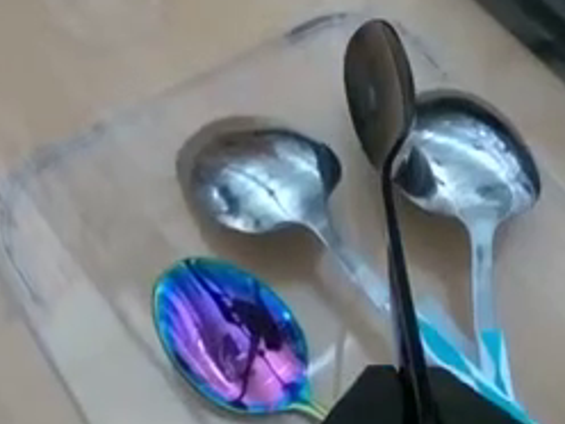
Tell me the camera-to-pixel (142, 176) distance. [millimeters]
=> 216 mm
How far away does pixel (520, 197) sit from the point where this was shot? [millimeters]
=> 206 mm
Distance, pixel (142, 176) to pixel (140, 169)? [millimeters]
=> 2 mm
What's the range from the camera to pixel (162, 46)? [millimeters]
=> 241 mm
